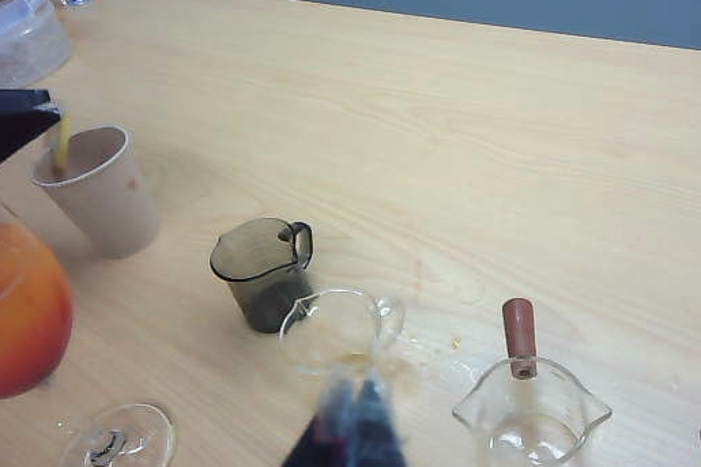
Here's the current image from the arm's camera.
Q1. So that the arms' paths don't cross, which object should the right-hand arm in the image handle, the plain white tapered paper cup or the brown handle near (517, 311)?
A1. The brown handle

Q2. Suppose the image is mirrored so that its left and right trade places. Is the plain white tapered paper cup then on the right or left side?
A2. Right

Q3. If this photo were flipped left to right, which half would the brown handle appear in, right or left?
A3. Left

